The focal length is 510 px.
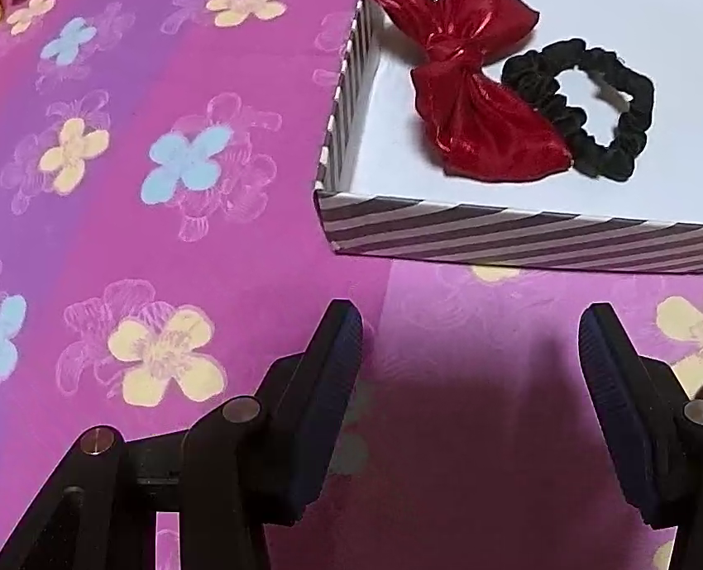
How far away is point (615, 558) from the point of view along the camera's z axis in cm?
12.3

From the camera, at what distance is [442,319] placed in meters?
0.160

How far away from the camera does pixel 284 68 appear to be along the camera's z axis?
0.690ft

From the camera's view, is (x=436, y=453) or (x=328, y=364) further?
(x=436, y=453)

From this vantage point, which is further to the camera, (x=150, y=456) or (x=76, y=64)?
(x=76, y=64)

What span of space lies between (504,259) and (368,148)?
0.067 meters

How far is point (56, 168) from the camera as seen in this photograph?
19.9 centimetres

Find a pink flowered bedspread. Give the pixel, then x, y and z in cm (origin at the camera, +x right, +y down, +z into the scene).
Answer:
(87, 84), at (-13.9, -9.1, 22.0)

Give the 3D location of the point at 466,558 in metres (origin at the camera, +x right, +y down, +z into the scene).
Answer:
(0.028, 0.081, 0.130)

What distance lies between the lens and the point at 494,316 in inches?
6.23

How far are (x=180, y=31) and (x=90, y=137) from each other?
0.240 ft

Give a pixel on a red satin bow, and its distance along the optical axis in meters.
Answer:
(470, 84), 0.172 meters

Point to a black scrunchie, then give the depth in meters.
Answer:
(581, 109), 0.172 meters

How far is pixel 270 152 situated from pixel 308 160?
16 millimetres

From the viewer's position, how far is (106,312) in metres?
0.170

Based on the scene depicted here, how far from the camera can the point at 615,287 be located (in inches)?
6.19

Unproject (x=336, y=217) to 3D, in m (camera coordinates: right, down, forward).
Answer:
(-0.005, -0.019, 0.146)

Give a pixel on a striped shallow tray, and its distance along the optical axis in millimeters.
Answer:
[640, 227], 126 millimeters

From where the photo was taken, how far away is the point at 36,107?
218mm

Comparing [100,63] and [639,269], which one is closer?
[639,269]

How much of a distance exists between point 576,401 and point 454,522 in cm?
5.3
